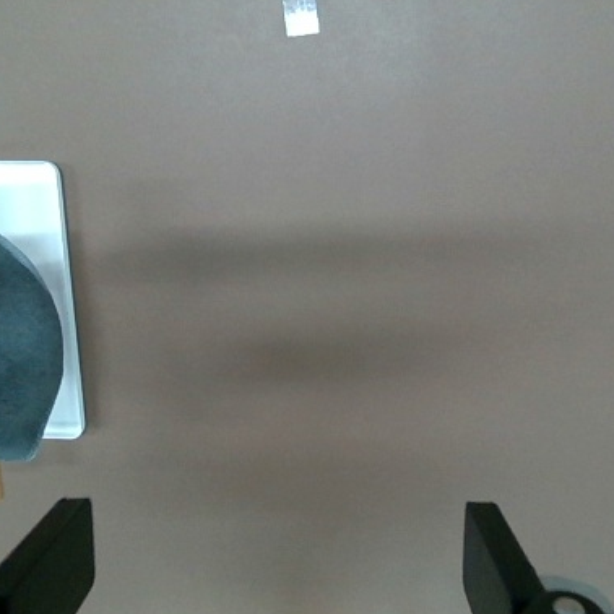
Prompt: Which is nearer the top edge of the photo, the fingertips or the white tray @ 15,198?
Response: the white tray @ 15,198

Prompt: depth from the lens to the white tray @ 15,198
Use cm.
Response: roughly 49.3 centimeters

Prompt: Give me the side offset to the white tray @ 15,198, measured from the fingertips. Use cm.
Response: 23.2 centimeters to the left

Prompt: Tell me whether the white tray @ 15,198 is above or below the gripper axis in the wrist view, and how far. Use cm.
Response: 9.3 centimeters up

